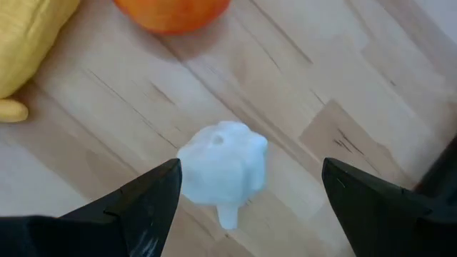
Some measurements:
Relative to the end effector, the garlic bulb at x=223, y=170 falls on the left.
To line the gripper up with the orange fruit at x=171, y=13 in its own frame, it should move 4 cm left and 7 cm up.
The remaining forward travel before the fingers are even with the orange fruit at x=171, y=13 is 4 cm.
